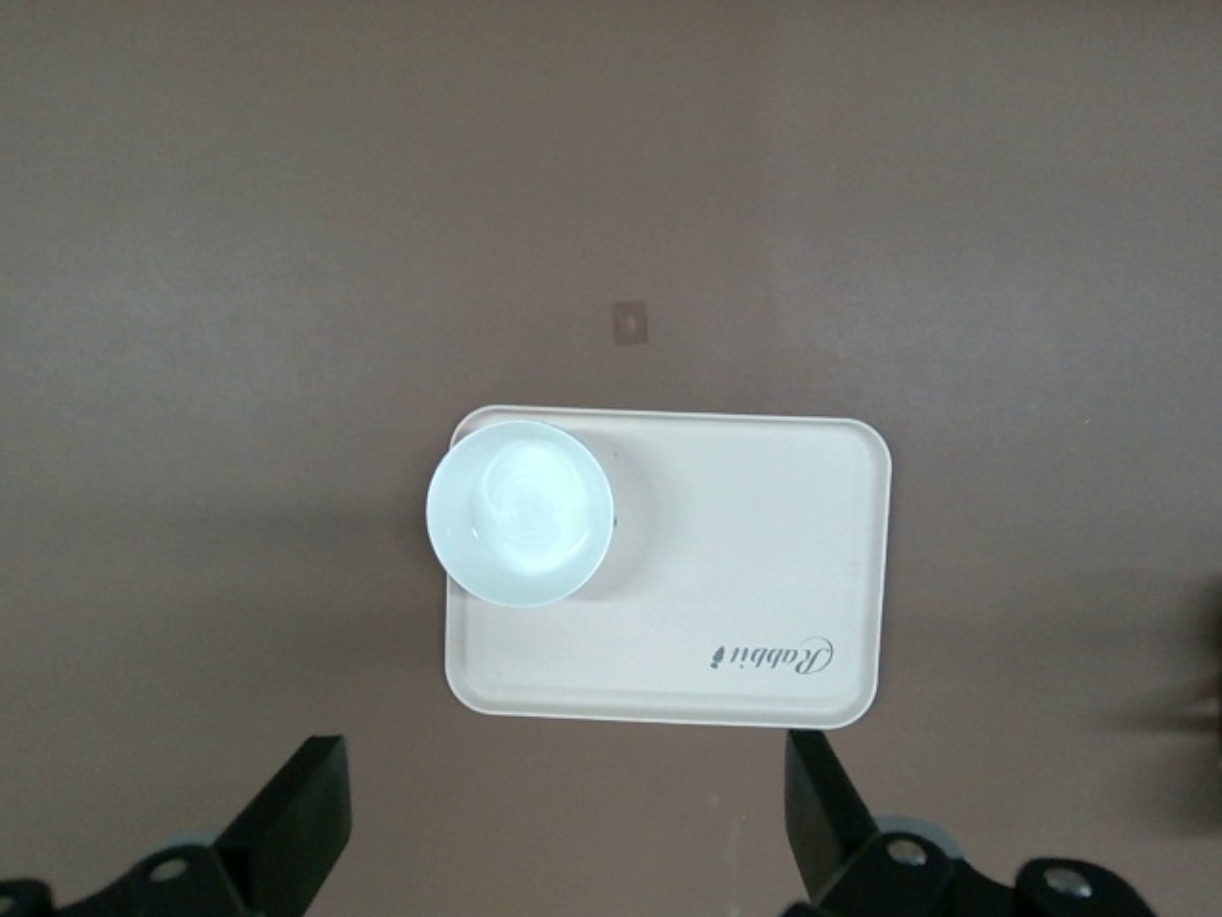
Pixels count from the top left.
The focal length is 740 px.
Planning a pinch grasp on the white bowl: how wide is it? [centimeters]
Approx. 12.2 cm.
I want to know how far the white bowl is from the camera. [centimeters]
Approx. 50.7 cm.
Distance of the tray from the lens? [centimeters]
Approx. 52.5 cm.
